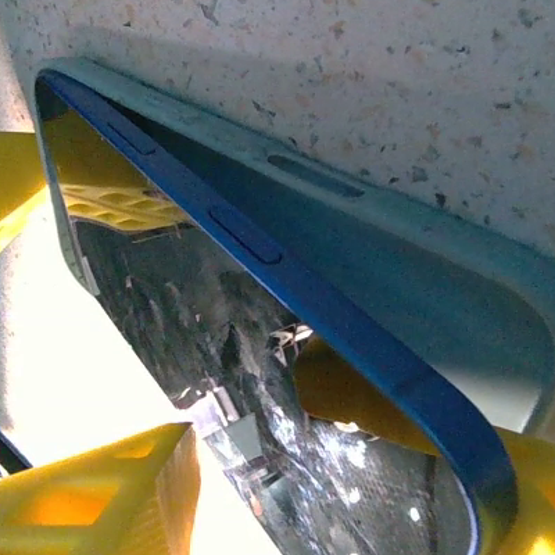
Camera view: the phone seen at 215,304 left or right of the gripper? left
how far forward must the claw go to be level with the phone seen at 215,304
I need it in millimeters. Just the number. 32
